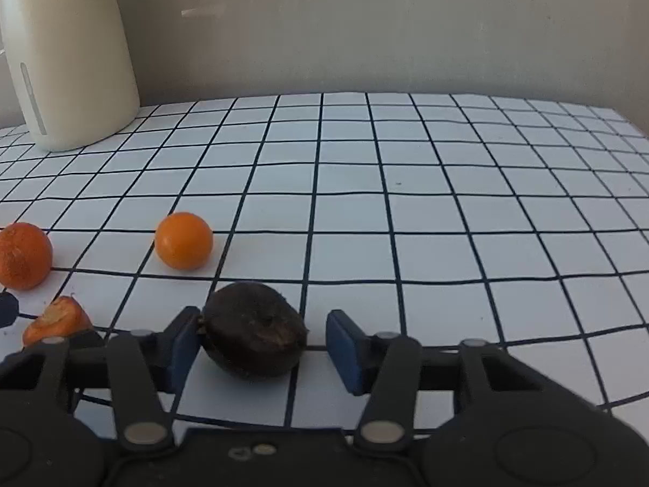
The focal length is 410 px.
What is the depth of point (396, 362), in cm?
8.1
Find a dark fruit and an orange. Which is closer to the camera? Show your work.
Dark fruit: at (255, 334), depth: about 12.9 cm
Orange: at (183, 237), depth: about 20.1 cm
Comparison: 12.9 < 20.1
Closer to the camera: dark fruit
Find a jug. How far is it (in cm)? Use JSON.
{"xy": [63, 37], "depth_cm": 31.1}
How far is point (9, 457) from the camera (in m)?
0.043
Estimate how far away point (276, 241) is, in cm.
22.7
